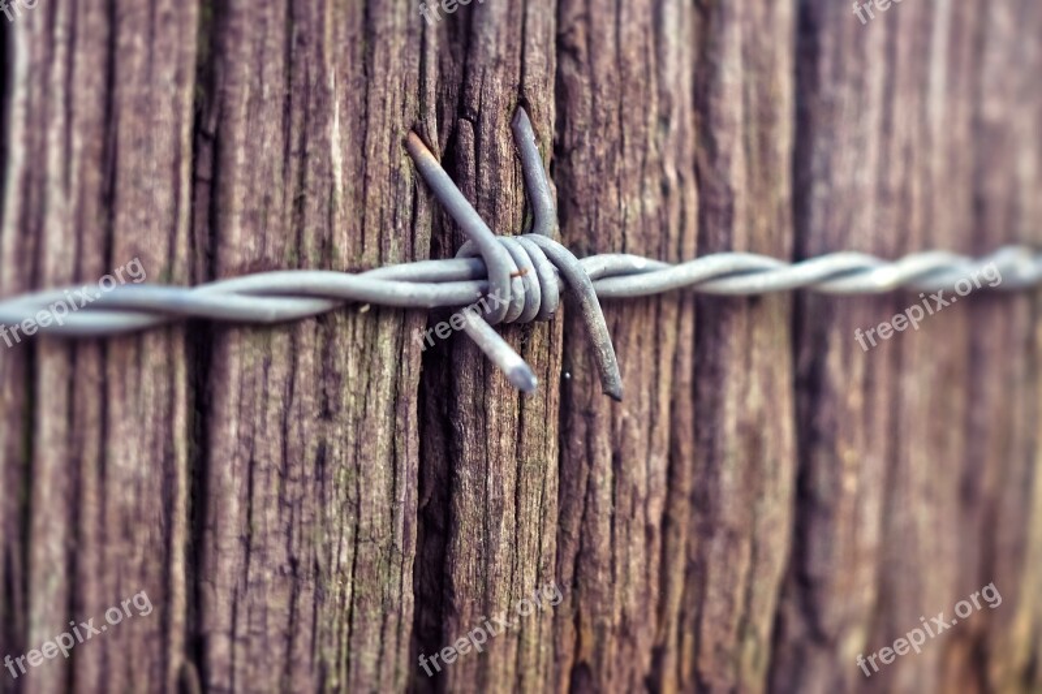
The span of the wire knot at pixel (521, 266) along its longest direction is 3.0 cm.
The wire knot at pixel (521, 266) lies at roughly 11.2 cm from the camera.
